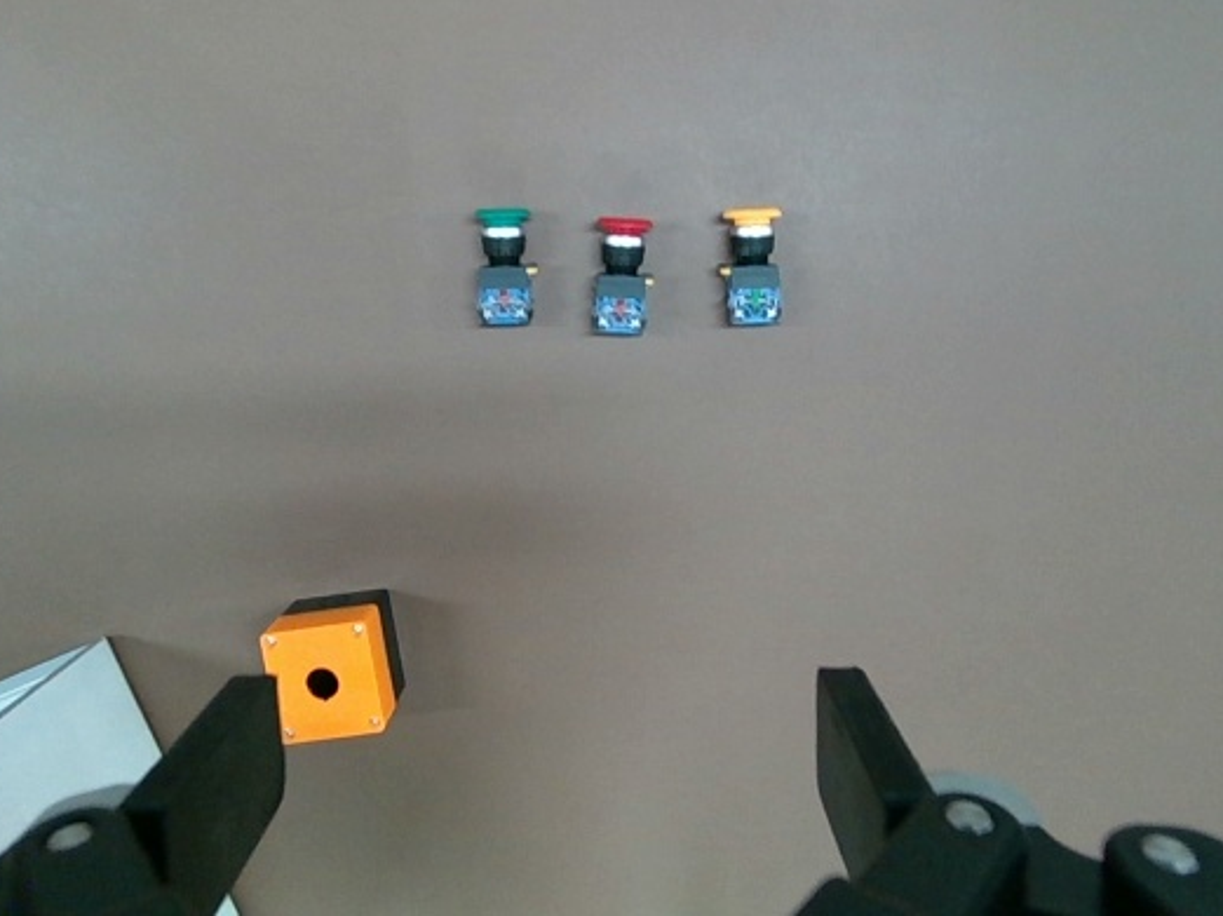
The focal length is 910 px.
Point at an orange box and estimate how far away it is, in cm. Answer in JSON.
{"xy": [329, 651], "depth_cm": 60.7}
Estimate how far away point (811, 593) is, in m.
0.657
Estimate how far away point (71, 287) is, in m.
0.639
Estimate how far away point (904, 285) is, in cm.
62.8
